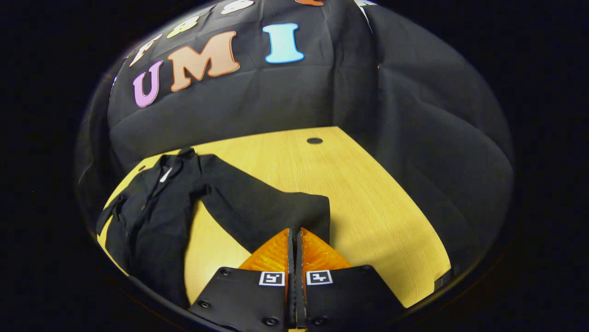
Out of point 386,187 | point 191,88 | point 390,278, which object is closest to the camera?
point 390,278

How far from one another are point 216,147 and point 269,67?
0.460m

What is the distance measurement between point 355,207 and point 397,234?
103mm

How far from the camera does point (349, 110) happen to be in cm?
63.3

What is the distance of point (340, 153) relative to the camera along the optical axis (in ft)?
1.432

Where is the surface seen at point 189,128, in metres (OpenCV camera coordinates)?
(-0.513, -0.295, 0.599)

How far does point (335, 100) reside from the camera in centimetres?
59.7

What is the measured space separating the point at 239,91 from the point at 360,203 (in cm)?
67.0

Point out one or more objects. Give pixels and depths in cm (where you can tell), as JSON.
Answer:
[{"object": "black cloth wall", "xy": [414, 138], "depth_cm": 53.6}, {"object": "yellow wooden table", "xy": [368, 198], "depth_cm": 27.8}, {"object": "black button-up garment", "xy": [152, 221]}]

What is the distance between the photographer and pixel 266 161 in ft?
1.403

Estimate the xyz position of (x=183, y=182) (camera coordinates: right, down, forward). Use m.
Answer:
(-0.313, 0.008, 0.359)

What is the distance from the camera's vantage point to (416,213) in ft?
0.748

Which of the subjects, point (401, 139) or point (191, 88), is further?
point (401, 139)

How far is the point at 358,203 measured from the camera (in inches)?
10.64

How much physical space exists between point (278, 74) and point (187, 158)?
0.540 m

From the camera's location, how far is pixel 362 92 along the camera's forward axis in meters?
0.574

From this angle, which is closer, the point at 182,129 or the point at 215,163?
the point at 215,163

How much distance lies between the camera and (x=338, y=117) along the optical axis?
655 millimetres
